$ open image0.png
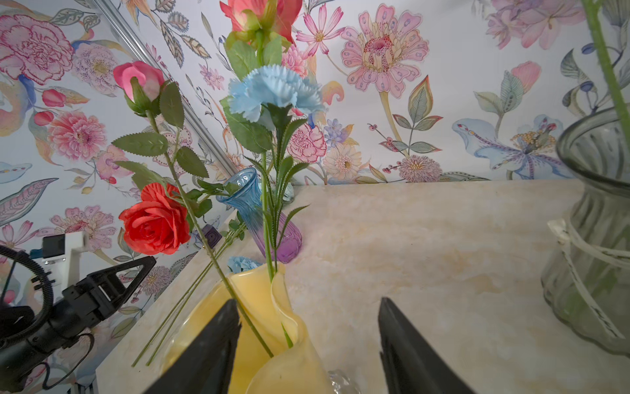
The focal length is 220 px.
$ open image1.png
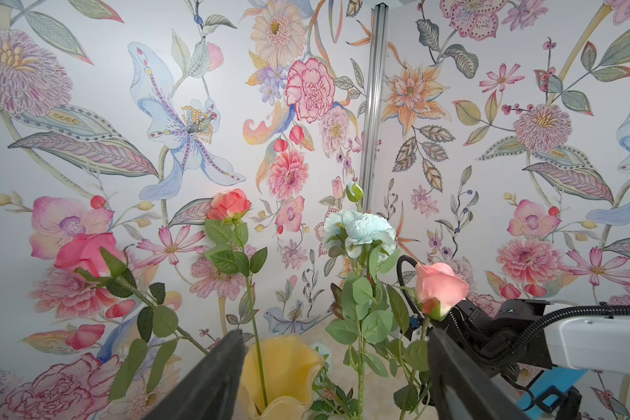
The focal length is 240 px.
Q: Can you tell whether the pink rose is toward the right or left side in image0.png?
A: left
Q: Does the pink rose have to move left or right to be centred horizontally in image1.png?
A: left
